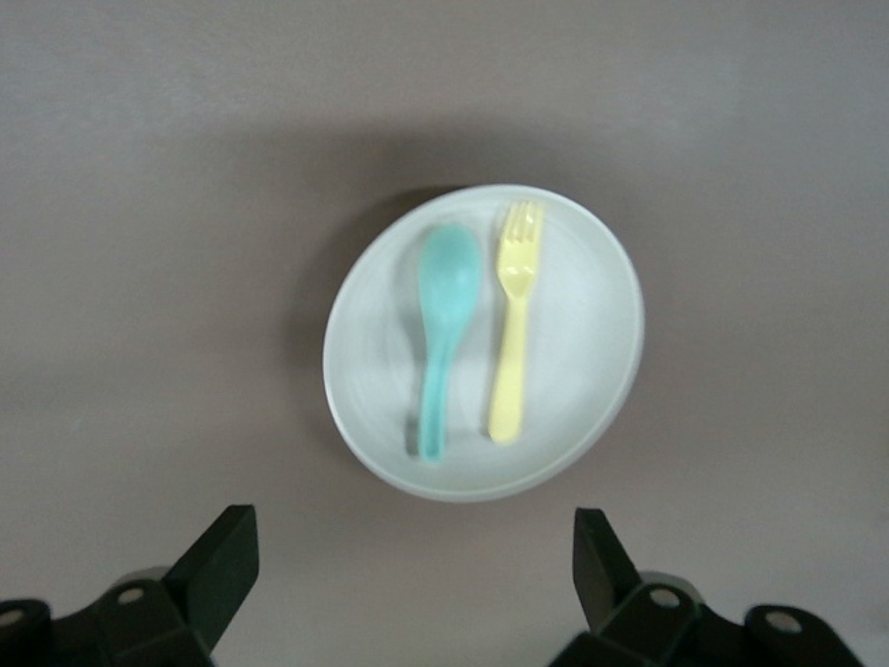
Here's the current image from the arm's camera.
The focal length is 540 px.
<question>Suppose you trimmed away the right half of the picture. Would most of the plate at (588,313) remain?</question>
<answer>No</answer>
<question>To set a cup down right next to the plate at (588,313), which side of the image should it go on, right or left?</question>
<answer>Right</answer>
